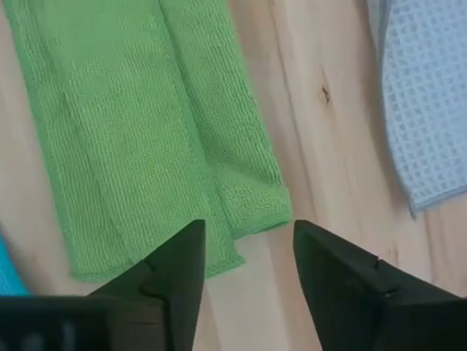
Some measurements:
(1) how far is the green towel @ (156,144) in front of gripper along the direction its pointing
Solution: 81 mm
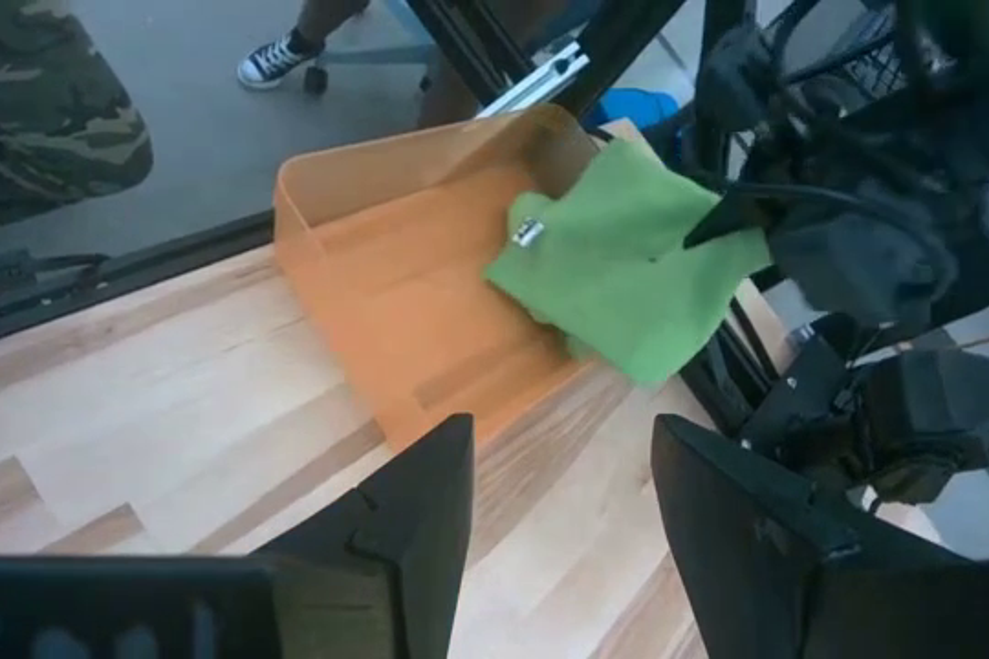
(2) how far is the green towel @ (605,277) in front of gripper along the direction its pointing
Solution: 290 mm
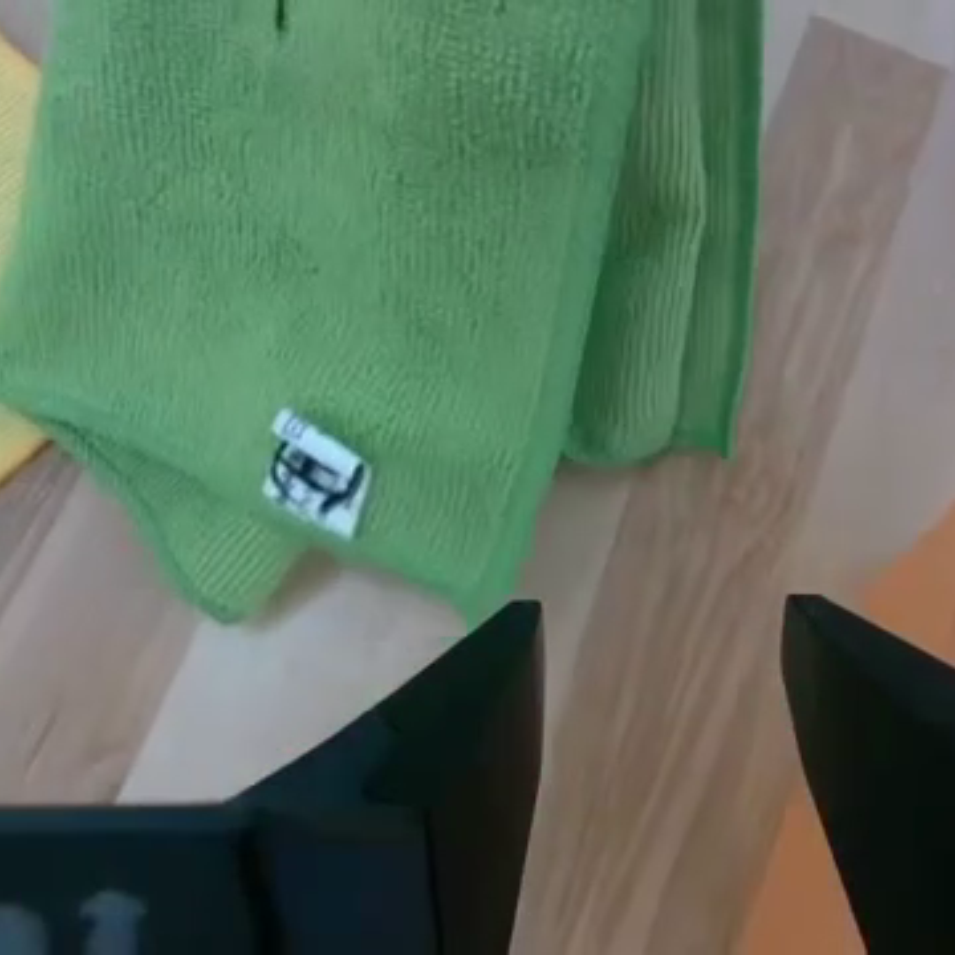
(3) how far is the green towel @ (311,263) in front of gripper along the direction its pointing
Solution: 79 mm
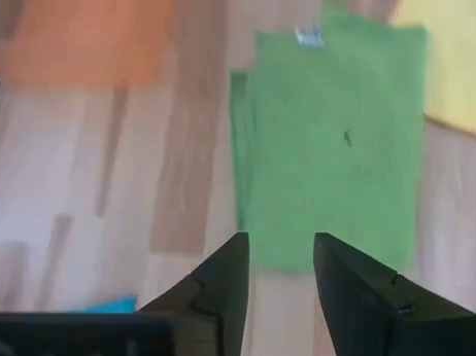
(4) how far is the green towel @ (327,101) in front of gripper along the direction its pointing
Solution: 199 mm
